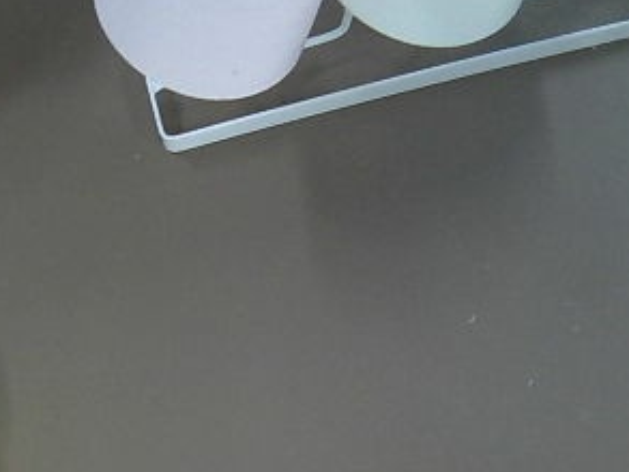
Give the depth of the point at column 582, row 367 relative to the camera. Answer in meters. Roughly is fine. 0.41
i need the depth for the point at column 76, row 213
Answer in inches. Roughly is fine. 17
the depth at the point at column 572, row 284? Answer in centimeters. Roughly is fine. 42
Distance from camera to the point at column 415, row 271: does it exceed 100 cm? nope
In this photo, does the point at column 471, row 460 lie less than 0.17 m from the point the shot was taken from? nope
